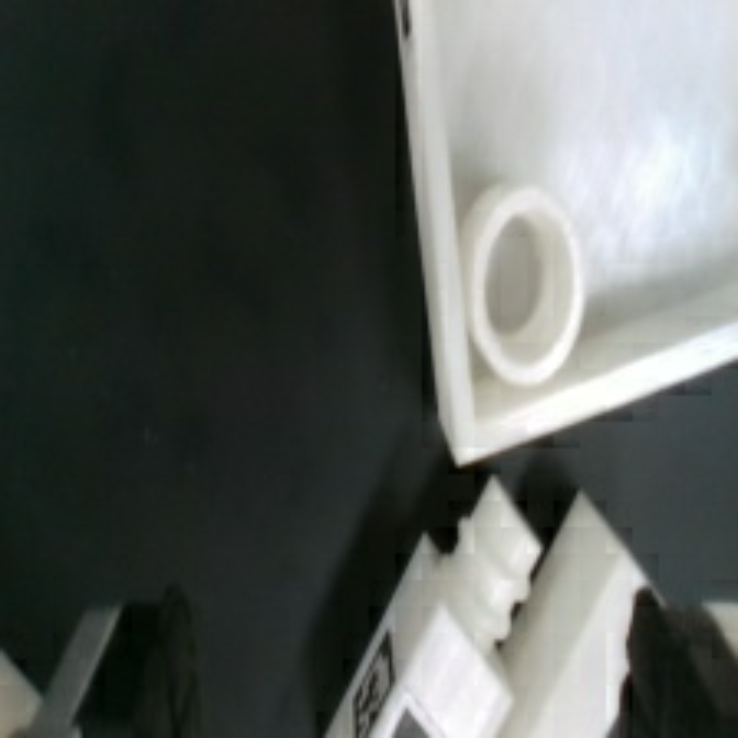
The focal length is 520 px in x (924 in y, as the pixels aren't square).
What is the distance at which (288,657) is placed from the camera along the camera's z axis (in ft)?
0.606

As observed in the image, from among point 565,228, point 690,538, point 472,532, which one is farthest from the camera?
point 690,538

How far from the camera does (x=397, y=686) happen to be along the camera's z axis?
160 mm

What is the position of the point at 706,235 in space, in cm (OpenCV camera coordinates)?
(11.3, -2.5, 17.8)

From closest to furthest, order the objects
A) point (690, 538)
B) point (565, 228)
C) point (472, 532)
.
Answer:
1. point (565, 228)
2. point (472, 532)
3. point (690, 538)

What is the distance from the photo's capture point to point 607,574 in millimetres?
159

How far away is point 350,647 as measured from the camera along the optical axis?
18.6cm

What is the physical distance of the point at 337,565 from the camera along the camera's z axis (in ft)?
0.598

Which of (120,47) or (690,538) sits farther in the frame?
(690,538)

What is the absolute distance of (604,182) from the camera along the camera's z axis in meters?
0.173

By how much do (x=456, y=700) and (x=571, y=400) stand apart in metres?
0.061

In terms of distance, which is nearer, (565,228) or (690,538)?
(565,228)

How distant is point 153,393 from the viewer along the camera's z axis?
0.561ft

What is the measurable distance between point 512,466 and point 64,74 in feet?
0.527

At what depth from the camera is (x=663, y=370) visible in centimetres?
15.0

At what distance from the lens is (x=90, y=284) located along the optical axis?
0.166 meters

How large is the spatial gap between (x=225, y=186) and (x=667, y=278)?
149mm

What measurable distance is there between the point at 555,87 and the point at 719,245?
0.067m

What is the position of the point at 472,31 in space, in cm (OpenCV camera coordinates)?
(3.1, -5.9, 16.4)

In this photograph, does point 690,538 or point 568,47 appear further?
point 690,538

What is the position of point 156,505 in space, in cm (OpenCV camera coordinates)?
(-7.3, 2.7, 17.5)

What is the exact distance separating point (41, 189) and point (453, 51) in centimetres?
13.0

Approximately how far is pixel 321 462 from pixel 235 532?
0.032 m
